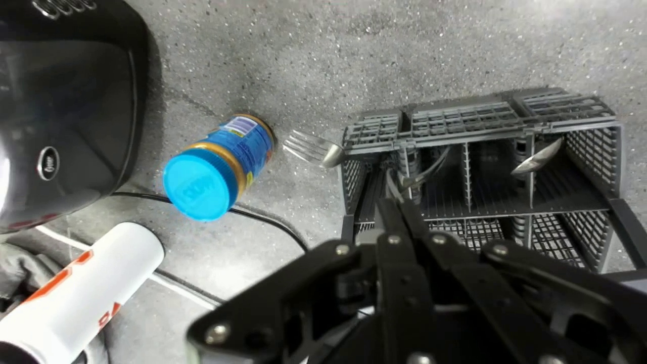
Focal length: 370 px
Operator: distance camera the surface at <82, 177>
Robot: approximately 42.0 cm
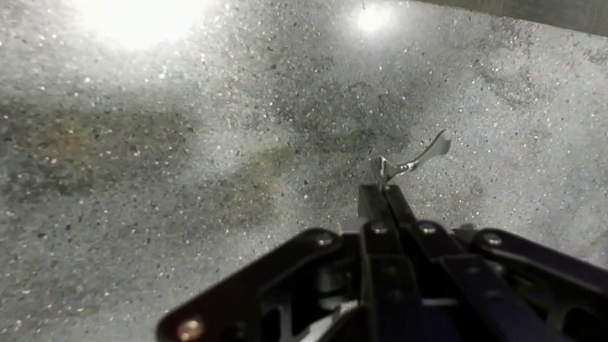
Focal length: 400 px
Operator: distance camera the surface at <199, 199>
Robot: approximately 30.6 cm
